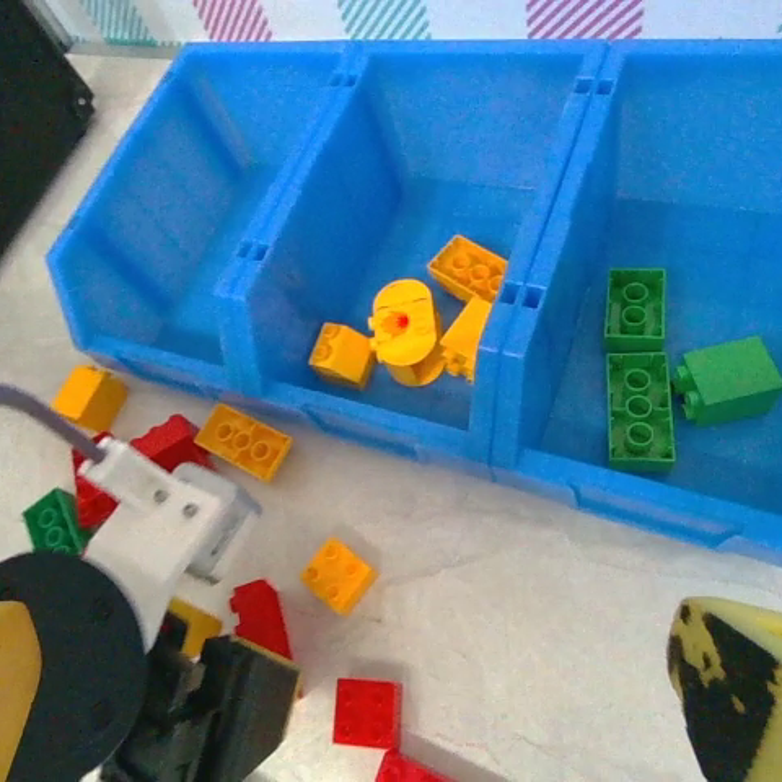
Is the red lego @ (369, 704) too wide to fit between the fingers when they open to 2 cm?
(1) Yes (2) No
(1) Yes
Going by the photo, to move the blue bin @ (719, 170) to where the red lego @ (369, 704) is, would you go right or left?
(1) left (2) right
(1) left
Moving the red lego @ (369, 704) toward the green lego @ (730, 382): is that a move to the left or to the right in this view?
(1) right (2) left
(1) right
In the image, to move the blue bin @ (719, 170) to the red lego @ (369, 704), is the direction down or up?
(1) up (2) down
(2) down
For reaching the red lego @ (369, 704), does the green lego @ (730, 382) go up or down in the picture?
(1) up (2) down
(2) down
